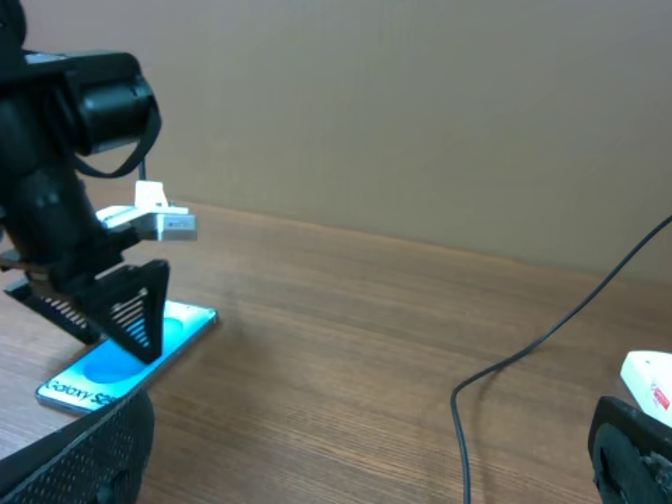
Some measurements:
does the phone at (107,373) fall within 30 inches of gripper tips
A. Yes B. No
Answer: A
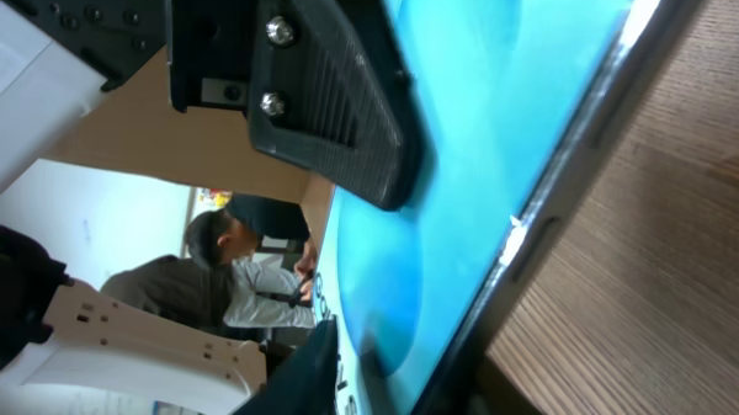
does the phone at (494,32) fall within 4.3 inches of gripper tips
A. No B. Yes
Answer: B
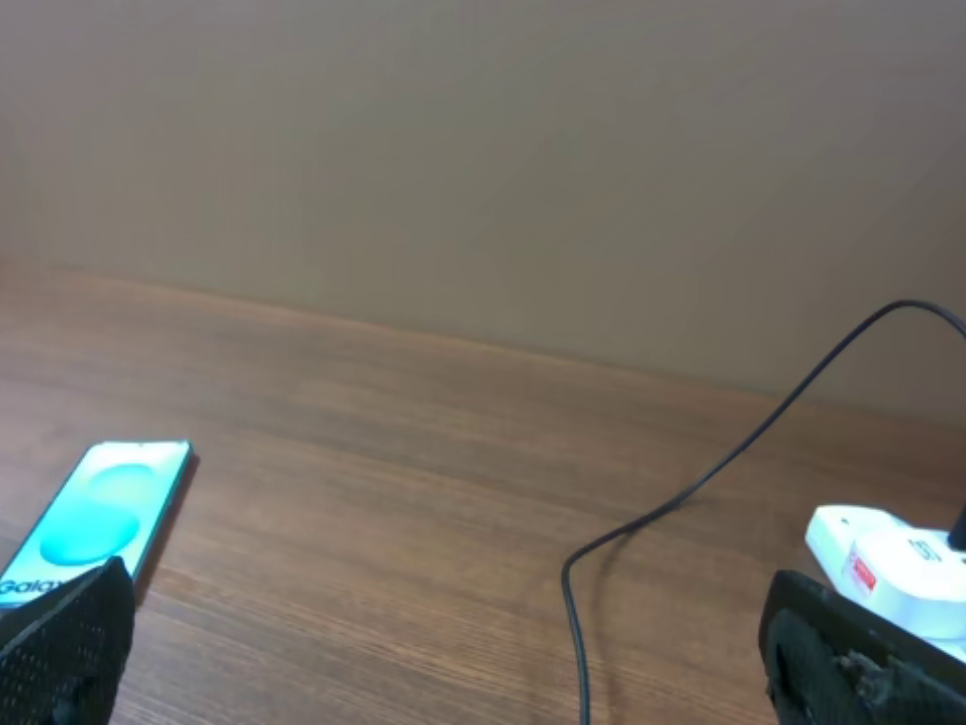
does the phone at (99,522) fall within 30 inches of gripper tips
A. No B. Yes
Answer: B
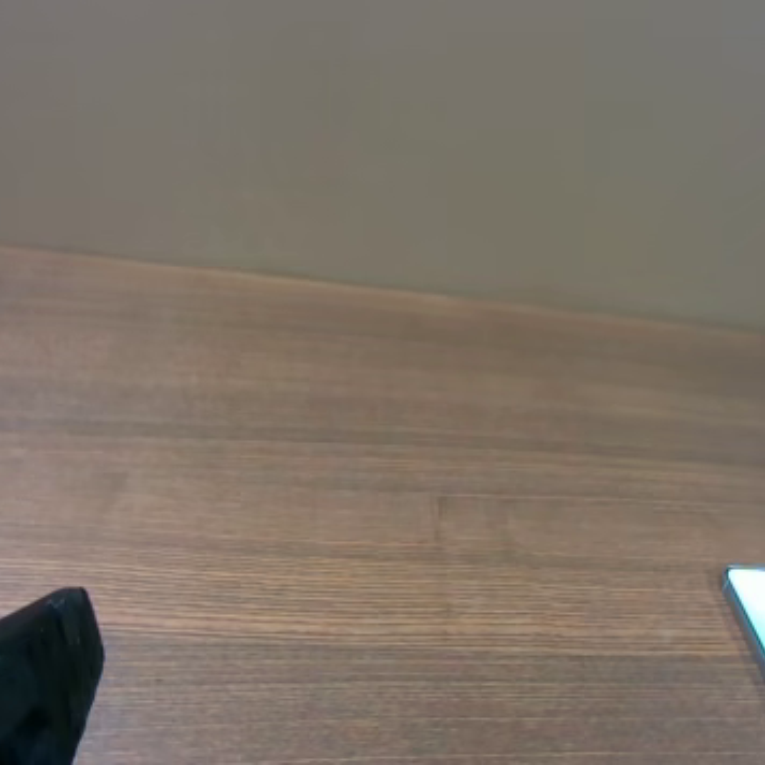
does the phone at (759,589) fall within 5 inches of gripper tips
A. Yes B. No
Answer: B
